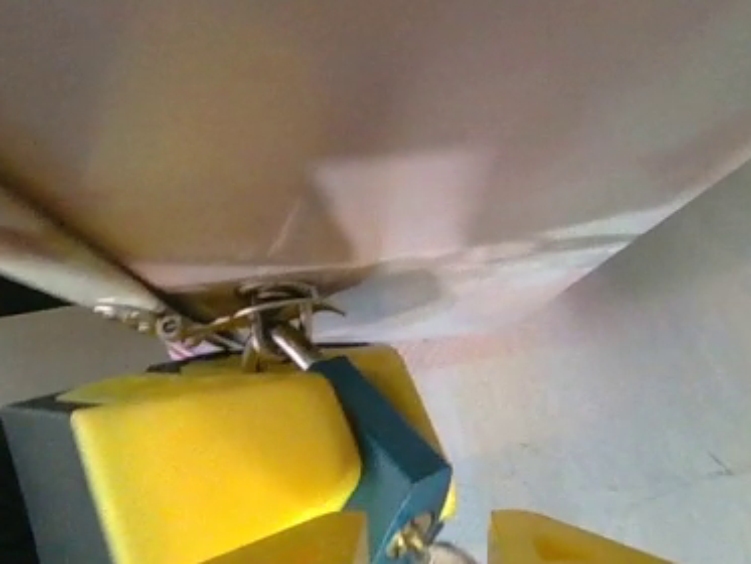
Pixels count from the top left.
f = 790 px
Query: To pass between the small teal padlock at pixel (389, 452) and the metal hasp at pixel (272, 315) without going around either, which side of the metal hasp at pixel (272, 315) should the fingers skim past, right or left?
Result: right
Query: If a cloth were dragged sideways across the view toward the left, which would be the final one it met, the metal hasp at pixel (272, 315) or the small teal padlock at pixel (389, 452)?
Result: the metal hasp
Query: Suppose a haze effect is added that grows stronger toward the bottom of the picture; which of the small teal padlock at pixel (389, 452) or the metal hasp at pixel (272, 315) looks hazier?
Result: the small teal padlock
